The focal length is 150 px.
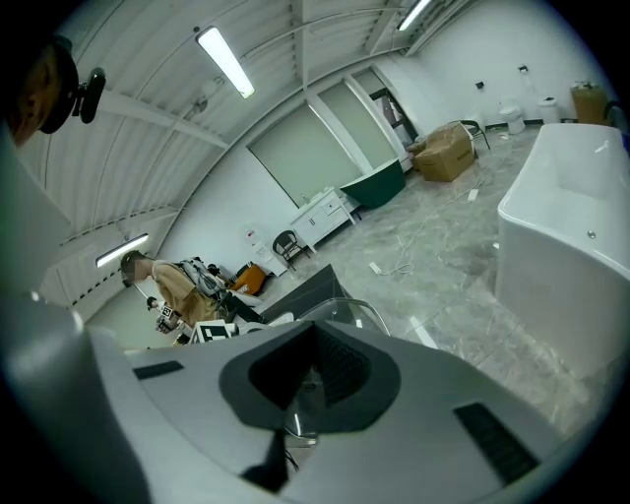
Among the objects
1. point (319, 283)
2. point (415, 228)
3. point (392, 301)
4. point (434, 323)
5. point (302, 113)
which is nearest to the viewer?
point (319, 283)

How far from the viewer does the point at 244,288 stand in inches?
116.18

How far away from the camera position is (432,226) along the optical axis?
1.325m

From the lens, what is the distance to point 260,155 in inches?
108.04

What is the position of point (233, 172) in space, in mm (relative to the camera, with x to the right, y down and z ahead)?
(-1769, -1648, 2784)

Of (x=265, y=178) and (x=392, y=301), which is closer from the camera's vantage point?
(x=392, y=301)

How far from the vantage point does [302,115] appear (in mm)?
2493

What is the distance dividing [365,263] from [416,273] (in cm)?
64.1

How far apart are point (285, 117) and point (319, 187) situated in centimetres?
169.7

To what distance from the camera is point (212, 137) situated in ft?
5.958

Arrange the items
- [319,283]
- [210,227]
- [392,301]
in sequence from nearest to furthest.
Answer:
[319,283], [392,301], [210,227]

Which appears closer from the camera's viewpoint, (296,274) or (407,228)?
(407,228)

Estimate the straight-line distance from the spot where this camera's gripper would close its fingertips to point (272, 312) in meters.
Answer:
0.544

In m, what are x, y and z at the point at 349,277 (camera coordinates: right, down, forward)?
(0.400, 0.330, 1.678)

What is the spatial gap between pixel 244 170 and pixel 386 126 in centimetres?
324.0

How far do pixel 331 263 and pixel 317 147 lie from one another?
2.414 m

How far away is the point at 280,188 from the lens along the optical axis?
2997mm

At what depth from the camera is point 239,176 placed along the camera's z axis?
111.41 inches

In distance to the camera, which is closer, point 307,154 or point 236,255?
point 307,154

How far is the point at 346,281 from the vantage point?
167.9cm

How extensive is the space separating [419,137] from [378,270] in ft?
10.172

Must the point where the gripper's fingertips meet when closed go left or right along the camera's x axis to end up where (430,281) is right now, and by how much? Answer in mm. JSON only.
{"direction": "right", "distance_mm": 889}

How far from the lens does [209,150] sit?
87.75 inches

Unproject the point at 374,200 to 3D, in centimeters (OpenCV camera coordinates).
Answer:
(108.0, -88.4, 253.7)

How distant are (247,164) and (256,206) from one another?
3.029ft

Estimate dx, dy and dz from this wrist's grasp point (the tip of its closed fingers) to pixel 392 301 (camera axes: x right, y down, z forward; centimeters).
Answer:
(62.2, 37.2, 96.9)

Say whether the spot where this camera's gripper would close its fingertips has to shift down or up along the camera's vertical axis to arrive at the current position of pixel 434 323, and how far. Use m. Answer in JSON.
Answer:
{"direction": "down", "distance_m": 0.417}
